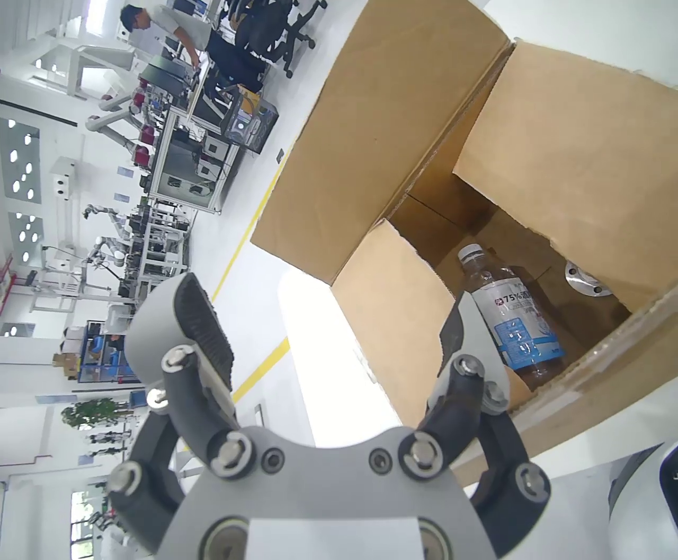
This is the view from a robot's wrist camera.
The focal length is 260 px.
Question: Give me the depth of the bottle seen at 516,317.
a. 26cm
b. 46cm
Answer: a

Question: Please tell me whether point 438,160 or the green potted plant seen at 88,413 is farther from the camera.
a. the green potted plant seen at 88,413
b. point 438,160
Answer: a

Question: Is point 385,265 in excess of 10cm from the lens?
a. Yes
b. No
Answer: a

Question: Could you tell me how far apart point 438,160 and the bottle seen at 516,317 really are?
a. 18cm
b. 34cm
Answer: a

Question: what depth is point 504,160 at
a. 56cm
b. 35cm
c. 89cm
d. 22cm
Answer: d

